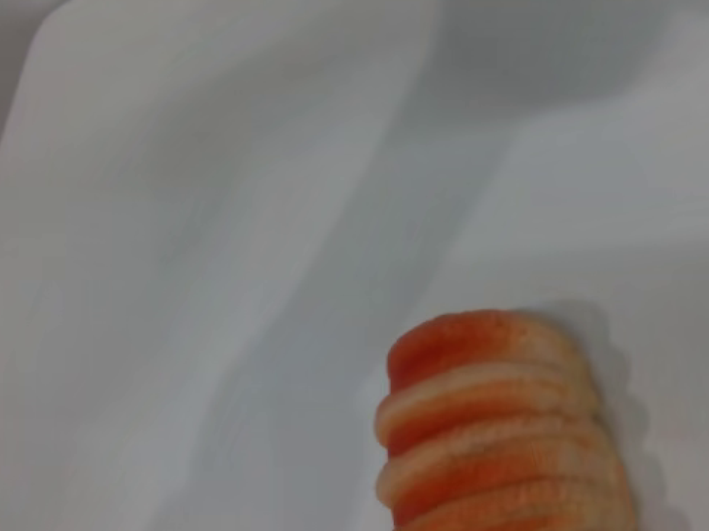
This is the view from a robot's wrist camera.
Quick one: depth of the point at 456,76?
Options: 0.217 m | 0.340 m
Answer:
0.340 m
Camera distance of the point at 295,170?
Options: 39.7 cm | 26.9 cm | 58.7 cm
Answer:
39.7 cm
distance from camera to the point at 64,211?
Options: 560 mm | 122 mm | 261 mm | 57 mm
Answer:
560 mm
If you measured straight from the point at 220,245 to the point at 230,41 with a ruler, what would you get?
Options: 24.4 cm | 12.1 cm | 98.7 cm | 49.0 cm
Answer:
12.1 cm
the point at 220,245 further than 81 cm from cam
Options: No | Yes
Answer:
No
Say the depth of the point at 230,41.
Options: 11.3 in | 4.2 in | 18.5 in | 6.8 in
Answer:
18.5 in
